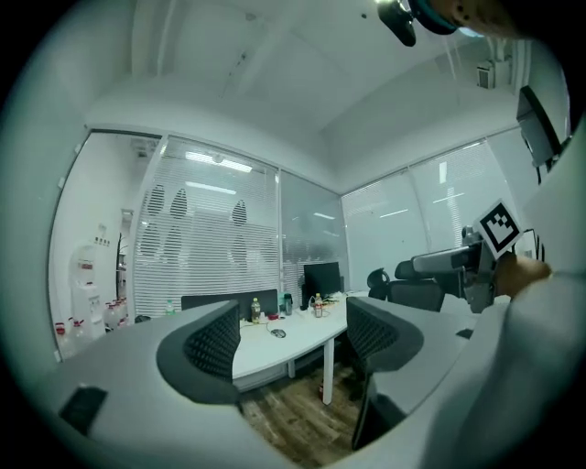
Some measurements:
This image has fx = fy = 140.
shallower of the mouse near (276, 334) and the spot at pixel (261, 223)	mouse near (276, 334)
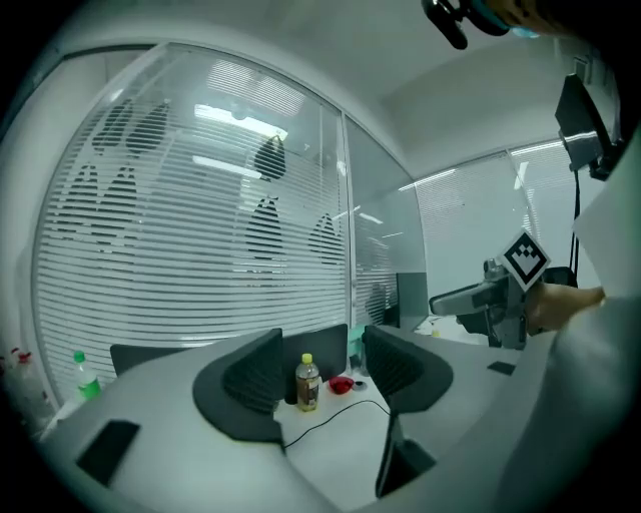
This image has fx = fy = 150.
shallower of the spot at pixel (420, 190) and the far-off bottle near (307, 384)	far-off bottle near (307, 384)
